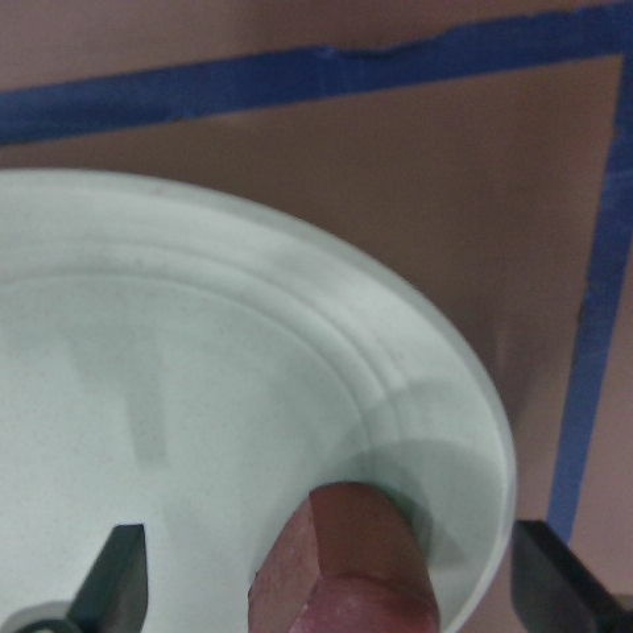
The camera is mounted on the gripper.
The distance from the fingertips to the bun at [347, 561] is 2 centimetres.
